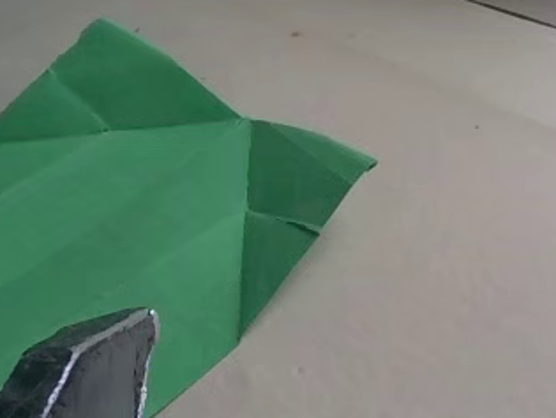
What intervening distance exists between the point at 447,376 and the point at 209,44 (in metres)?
0.187

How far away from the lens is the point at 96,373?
0.082m

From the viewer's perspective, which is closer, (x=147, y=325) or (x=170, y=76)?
(x=147, y=325)

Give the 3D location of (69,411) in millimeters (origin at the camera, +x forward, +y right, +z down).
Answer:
(74, -22, 21)

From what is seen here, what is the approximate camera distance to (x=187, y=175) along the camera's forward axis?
9.47 inches

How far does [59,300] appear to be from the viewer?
8.20 inches

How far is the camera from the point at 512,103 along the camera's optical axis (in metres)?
0.236

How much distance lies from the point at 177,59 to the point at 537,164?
0.513 feet

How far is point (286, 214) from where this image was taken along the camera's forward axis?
0.710 feet

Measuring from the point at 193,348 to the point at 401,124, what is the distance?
0.350 ft

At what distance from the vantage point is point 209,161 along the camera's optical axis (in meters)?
0.244

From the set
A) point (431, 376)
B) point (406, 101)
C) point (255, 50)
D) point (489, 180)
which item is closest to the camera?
point (431, 376)

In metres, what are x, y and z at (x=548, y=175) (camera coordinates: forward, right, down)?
(0.209, 0.084, -0.010)

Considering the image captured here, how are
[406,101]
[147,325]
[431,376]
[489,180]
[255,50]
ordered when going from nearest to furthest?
[147,325] < [431,376] < [489,180] < [406,101] < [255,50]

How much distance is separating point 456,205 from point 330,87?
7.9 centimetres

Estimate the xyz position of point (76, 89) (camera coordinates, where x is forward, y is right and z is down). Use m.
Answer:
(0.272, -0.075, -0.045)

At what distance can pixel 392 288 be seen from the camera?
0.189 meters

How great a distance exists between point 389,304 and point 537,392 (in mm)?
45

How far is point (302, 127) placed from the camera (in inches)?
9.72

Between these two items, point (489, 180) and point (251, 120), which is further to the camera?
point (251, 120)

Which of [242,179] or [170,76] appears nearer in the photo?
[242,179]

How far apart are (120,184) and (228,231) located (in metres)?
0.049

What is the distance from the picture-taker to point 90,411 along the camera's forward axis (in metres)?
0.080
